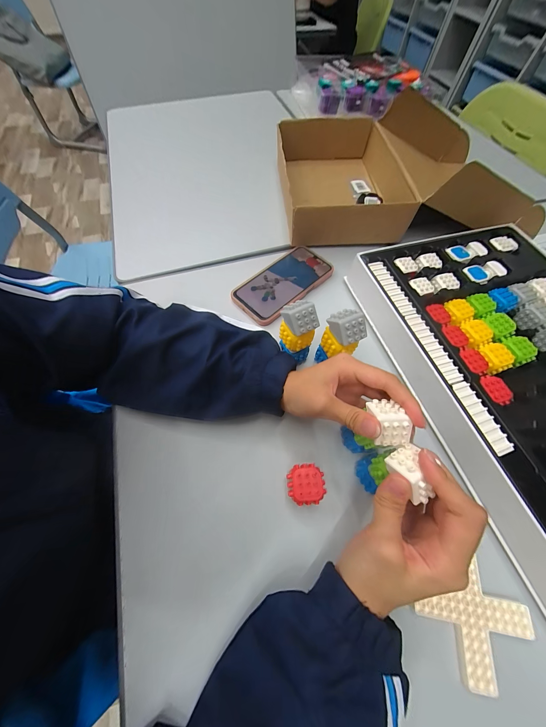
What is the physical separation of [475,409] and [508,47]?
6.889ft

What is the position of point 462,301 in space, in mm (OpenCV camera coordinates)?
(264, -86, 327)

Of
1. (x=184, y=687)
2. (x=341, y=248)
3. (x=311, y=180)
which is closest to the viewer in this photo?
(x=184, y=687)

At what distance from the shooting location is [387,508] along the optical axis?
0.18 meters

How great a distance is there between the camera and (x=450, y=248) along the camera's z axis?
0.37m

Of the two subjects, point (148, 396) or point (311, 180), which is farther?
point (311, 180)

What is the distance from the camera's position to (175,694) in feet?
0.63

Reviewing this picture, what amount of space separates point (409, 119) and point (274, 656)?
815mm

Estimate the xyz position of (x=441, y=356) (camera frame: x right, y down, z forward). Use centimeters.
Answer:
(20.2, -0.8, 28.3)

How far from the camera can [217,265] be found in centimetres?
40.9

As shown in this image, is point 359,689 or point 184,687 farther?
point 184,687

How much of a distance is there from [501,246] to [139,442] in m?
0.59

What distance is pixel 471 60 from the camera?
1277 millimetres

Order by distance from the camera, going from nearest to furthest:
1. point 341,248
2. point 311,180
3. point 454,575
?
point 454,575
point 341,248
point 311,180

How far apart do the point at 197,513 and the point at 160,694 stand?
12.7 cm

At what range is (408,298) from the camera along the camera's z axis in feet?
1.06

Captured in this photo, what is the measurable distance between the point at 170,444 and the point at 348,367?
0.22m

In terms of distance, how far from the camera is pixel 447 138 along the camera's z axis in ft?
1.70

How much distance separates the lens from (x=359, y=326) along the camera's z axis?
0.24 meters

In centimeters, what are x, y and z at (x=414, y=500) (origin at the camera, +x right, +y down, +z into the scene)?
(11.0, 10.6, 18.2)

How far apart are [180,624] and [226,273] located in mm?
454

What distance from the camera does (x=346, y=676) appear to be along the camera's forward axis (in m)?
0.15

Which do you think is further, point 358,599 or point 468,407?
point 468,407
